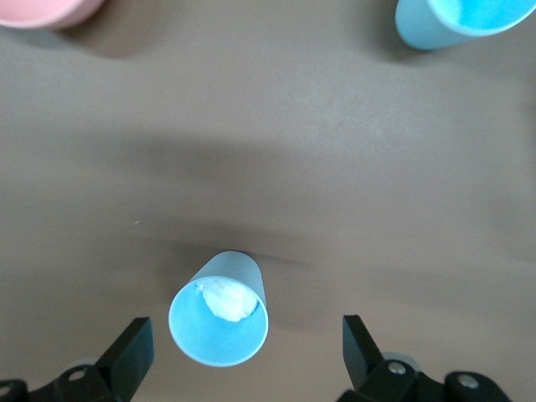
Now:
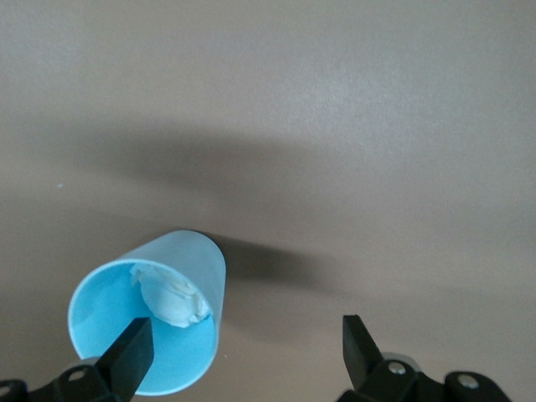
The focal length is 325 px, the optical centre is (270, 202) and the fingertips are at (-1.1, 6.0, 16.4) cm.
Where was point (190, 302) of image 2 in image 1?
[240, 302]
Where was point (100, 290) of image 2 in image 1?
[182, 300]
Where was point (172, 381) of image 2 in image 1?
[229, 357]
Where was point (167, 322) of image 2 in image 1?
[223, 318]
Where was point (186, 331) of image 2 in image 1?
[238, 324]
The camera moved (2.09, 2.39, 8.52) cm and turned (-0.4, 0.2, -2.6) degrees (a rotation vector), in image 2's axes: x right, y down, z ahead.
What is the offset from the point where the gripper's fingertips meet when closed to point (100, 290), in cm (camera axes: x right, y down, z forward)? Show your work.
Match in image 1: (182, 300)
Lens distortion: small
Corrected for the turn = (182, 300) rotated by (0.4, -0.2, 2.6) degrees = (177, 294)
Disparity in x = 177 - 100 = 77 px
Pixels from centre = 177 - 270 = -93 px
Depth = (focal length * move right - pixels from centre * move ahead) / disparity = (325 * 2.09 - (-93) * 8.52) / 77 = (679.25 - (-792.36)) / 77 = 1471.61 / 77 = 19.1 cm
Right of the camera = (x - centre x) * depth / focal length = (100 - 270) * 19.1 / 325 = -10.0 cm
Down from the camera = (y - centre y) * depth / focal length = (290 - 202) * 19.1 / 325 = 5.2 cm
Offset = (right, down, depth) - fingertips = (-10.0, 5.2, 19.1) - (-1.1, 6.0, 16.4) = (-8.9, -0.8, 2.7) cm
Would closing now pinch that exact spot? no
